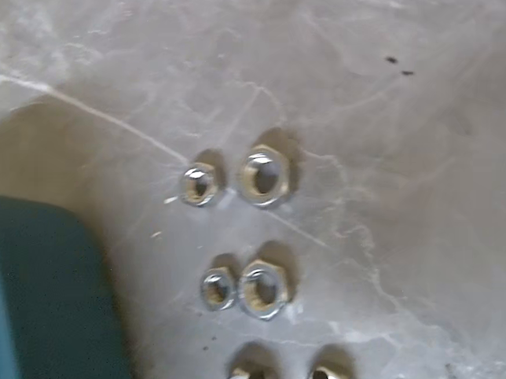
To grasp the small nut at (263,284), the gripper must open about 22 mm.
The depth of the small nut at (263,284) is 169 mm.
